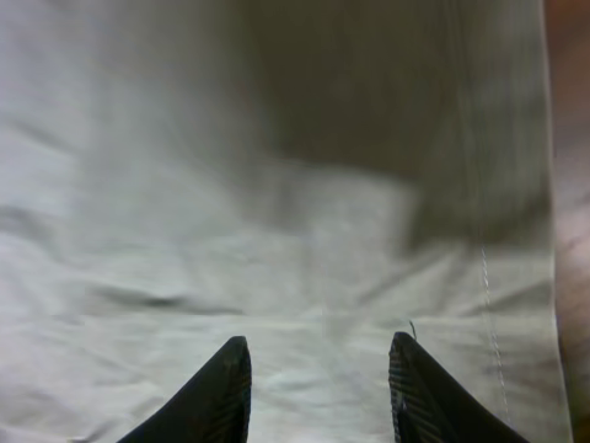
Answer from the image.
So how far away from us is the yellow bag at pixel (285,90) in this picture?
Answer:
I can't see the yellow bag here.
